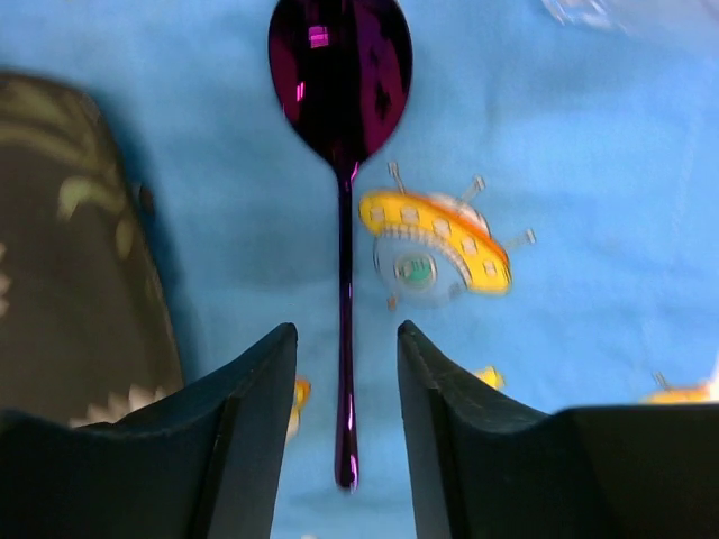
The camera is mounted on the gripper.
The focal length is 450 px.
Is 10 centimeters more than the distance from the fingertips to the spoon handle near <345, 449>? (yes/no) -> Yes.
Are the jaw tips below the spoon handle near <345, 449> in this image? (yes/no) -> No.
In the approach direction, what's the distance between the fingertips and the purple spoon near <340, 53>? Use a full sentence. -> Looking down the gripper's axis, the fingertips are behind the purple spoon near <340, 53> by 5.2 centimeters.
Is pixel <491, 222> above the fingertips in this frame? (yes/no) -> Yes.
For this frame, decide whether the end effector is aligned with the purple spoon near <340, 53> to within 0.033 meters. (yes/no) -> No.
